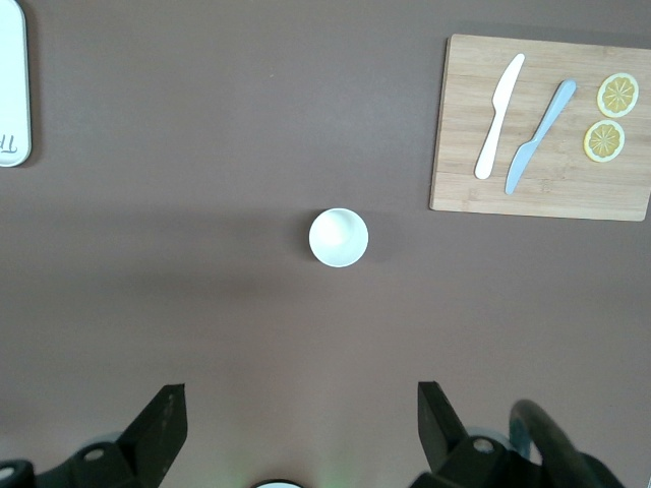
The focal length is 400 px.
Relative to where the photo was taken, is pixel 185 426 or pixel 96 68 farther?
pixel 96 68

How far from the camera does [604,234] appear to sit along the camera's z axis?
0.607m

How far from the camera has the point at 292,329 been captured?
613 millimetres

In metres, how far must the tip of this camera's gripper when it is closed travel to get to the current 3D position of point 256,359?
0.482

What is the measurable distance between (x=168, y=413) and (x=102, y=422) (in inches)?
24.75

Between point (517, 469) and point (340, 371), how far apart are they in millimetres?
552

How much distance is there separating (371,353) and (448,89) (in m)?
0.410

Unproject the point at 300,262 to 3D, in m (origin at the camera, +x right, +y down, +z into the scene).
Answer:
(-0.041, 0.026, 0.592)

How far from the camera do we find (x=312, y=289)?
0.602 meters

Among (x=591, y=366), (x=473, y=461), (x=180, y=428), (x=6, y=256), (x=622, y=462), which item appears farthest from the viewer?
(x=622, y=462)

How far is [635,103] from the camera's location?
56.4cm

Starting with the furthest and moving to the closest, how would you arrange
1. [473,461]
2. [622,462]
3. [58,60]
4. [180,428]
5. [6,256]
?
[622,462] > [6,256] > [58,60] > [180,428] > [473,461]

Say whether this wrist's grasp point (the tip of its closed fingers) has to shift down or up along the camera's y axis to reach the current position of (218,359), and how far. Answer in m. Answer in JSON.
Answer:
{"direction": "down", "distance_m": 0.119}

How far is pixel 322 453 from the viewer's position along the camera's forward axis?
662mm

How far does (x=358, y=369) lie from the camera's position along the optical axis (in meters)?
0.633

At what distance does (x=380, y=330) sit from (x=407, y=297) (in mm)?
68

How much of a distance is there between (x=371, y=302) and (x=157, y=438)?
50.4 centimetres

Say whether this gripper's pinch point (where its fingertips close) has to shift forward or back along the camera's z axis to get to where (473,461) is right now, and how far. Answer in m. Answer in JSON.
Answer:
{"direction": "back", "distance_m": 0.066}

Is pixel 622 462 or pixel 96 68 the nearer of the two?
pixel 96 68

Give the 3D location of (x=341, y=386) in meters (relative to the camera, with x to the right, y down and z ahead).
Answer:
(0.022, 0.229, 0.638)

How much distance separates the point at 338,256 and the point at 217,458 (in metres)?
0.407

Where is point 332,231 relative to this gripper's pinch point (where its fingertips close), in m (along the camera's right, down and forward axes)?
(0.017, -0.081, 0.415)

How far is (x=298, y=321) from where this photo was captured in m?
0.611

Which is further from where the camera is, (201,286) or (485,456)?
(201,286)

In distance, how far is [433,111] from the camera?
0.556m

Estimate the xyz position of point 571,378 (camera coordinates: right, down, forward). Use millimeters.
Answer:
(410, 225, 657)

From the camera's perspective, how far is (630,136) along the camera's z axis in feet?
1.881
